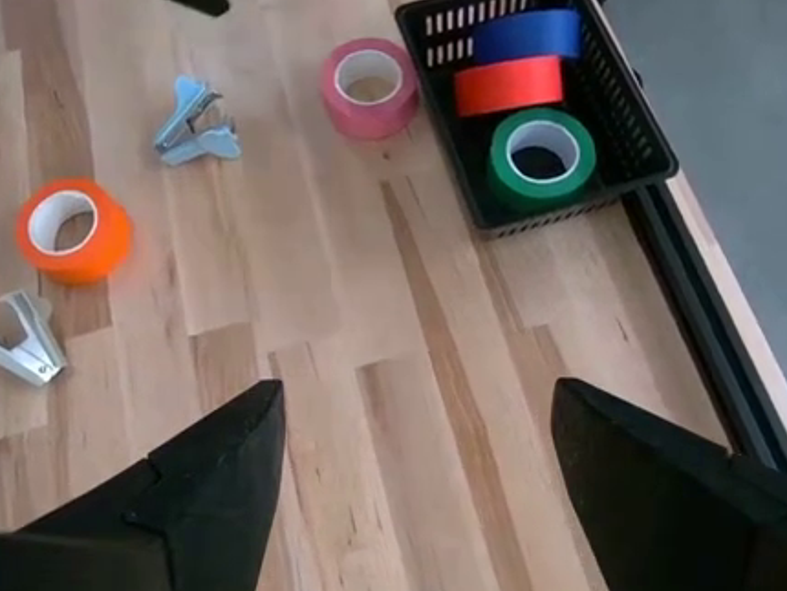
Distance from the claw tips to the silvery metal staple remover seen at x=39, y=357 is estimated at 30.5 cm.
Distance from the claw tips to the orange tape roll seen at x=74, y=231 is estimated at 34.0 cm.
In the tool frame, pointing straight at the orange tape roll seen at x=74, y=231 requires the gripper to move down.
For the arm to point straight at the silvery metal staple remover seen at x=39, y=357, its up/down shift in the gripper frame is 9.4 cm down.
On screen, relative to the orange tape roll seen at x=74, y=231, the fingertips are lower.
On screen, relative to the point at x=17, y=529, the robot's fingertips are higher.
